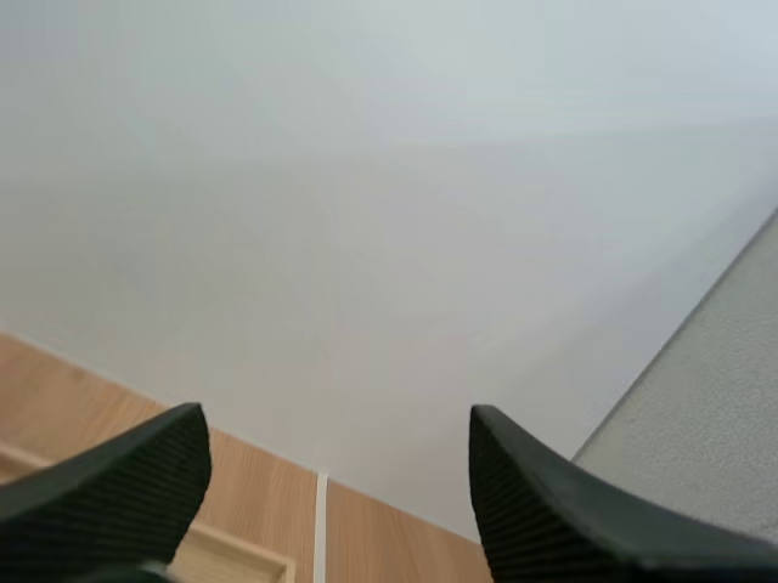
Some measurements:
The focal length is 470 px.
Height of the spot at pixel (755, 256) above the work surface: 45.8 cm.
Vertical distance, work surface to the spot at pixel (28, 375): 0.0 cm.
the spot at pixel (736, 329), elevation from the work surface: 38.4 cm.
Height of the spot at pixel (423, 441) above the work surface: 9.2 cm.
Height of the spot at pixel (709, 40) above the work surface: 58.3 cm.
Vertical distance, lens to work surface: 32.4 cm.
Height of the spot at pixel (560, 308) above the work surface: 30.3 cm.
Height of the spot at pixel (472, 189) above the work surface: 35.2 cm.
